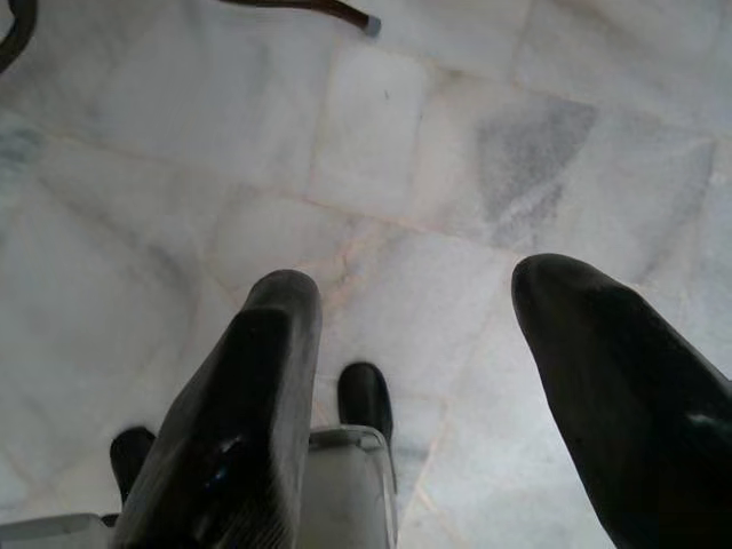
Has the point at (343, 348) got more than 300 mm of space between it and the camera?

Yes.

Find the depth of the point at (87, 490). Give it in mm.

The point at (87, 490) sits about 629 mm away.

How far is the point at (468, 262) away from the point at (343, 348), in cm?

About 21.5 cm.

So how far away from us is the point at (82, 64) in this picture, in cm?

Approximately 79.4 cm.

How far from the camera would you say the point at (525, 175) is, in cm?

I'd estimate 67.3 cm.

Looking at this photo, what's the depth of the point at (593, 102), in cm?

Depth: 68.6 cm.

